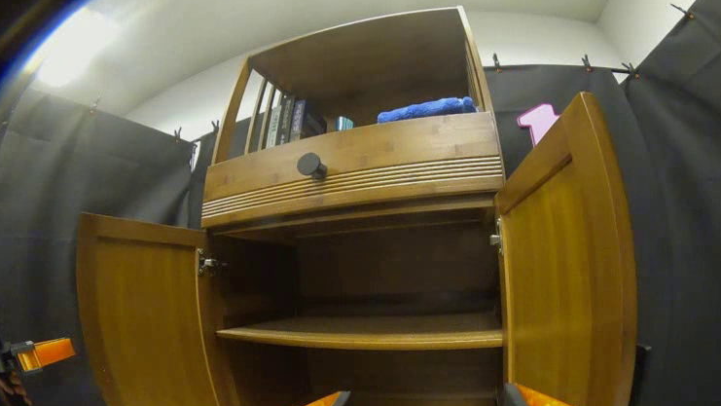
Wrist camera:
Operator: Point to the shoe cabinet.
Robot: column 378, row 332
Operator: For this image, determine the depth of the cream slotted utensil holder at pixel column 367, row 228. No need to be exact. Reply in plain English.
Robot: No cream slotted utensil holder in view, so I can't say.
